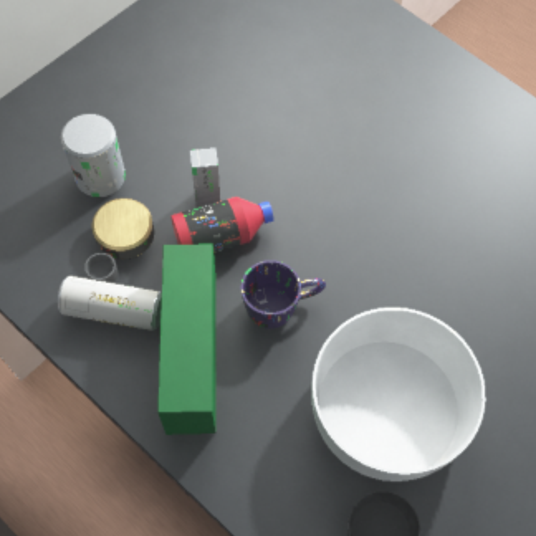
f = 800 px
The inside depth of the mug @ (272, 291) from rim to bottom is 0.064 meters.
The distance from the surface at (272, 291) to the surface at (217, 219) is 0.129 meters.
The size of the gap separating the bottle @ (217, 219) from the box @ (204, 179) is 0.016 meters.
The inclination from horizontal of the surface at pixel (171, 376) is 0 degrees.
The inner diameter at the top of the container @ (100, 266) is 0.037 meters.
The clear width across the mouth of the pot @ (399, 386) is 0.209 meters.
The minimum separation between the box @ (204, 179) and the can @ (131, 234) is 0.068 meters.
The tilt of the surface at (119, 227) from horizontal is 0 degrees.
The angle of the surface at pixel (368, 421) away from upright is 90 degrees.
